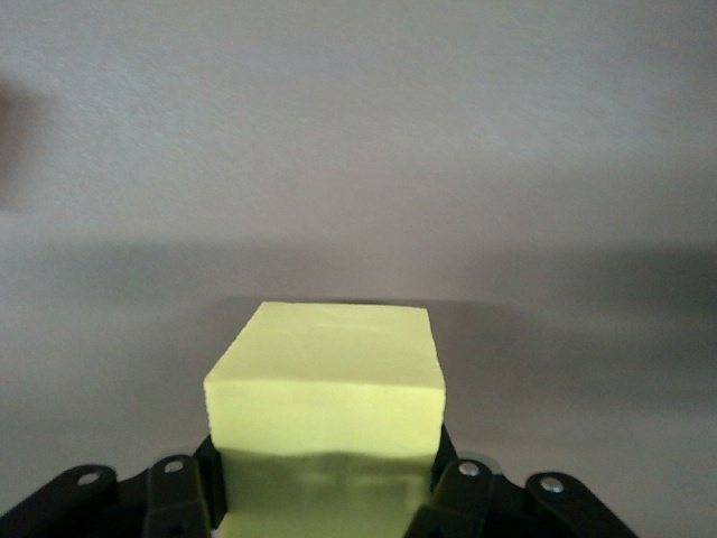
Next: the yellow block at 325,409 or the spot at 687,127, which is closer to the camera?
Answer:
yellow block at 325,409
Let me know the depth of the spot at 430,487. Measure in centimetres.
Answer:
12
Straight-line distance, the spot at 119,163 to the yellow block at 325,409? Measure in centimetres.
Answer:
17
How far away does the spot at 6,316 sit from the point where this was shot? Measure in centimetres.
Answer:
23
please estimate depth for the spot at 615,207
Measure in centimetres.
Answer:
20
For this image, determine the depth of the spot at 119,163. Measure in centimetres.
Answer:
21
I need to know: is the spot at 643,67 over 30 centimeters from the camera?
Answer:
nope
the depth at the spot at 542,62? Measure in centimetres.
Answer:
19
